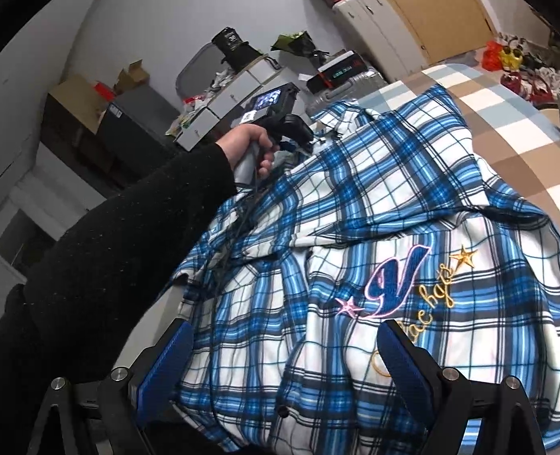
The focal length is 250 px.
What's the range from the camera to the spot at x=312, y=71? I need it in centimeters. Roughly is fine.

144

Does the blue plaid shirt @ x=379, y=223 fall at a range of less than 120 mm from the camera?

Nope.

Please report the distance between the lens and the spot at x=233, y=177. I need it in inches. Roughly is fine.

13

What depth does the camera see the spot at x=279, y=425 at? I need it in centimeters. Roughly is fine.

17

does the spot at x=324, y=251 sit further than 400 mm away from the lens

Nope.

